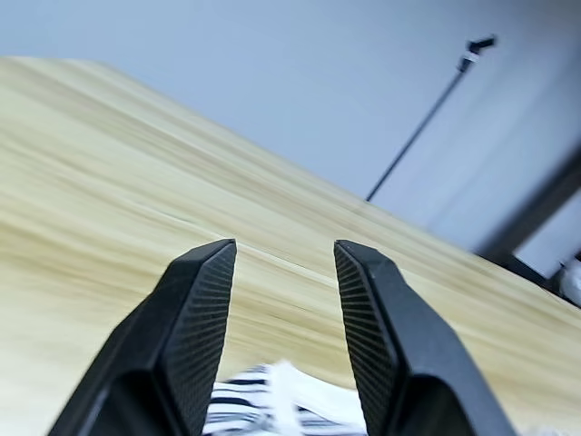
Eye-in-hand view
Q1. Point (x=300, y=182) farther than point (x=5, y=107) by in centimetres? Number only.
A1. 38.1

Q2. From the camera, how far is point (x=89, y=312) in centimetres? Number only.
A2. 17.1

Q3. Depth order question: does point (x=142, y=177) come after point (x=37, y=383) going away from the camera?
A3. Yes

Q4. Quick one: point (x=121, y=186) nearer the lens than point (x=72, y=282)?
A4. No

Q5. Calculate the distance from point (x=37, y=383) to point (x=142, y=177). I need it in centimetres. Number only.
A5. 25.1

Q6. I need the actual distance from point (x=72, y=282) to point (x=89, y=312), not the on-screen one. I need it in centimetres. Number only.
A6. 2.7

